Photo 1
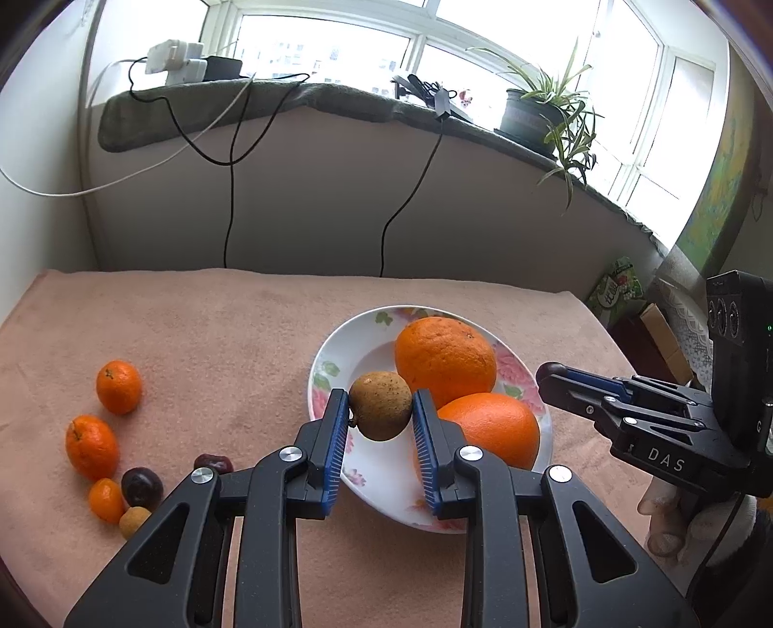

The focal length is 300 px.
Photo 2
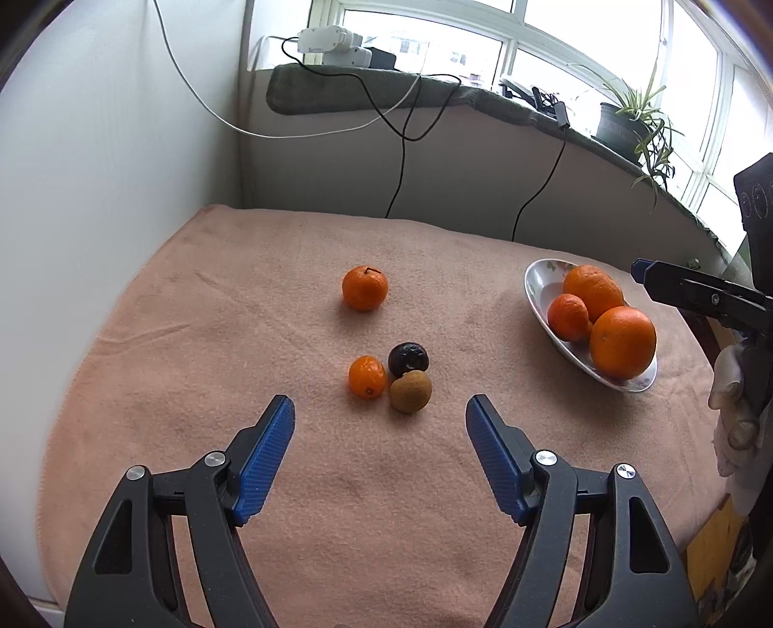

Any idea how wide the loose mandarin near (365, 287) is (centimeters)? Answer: roughly 3.7 centimeters
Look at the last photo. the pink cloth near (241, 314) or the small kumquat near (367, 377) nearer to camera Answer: the small kumquat
